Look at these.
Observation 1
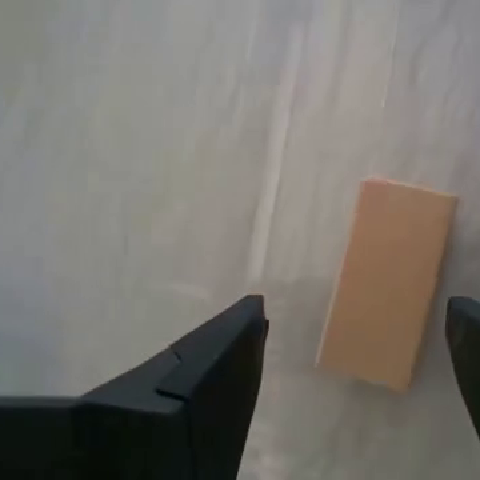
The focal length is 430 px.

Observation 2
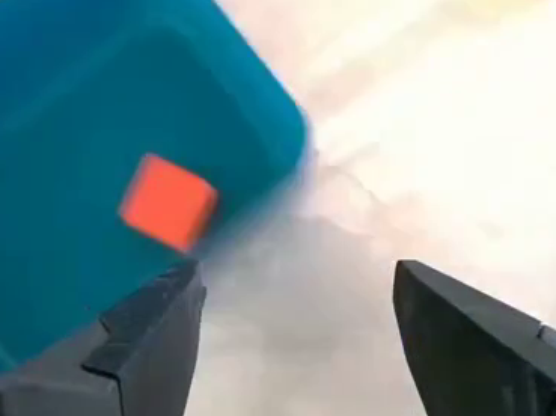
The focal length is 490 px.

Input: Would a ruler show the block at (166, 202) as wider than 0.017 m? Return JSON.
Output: {"estimate": true}
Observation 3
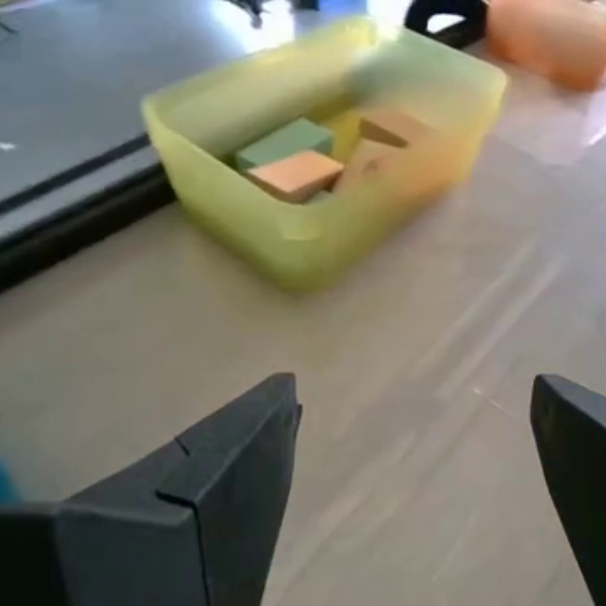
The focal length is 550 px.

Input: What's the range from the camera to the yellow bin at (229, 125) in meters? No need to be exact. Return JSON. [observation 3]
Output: {"estimate_m": 0.33}
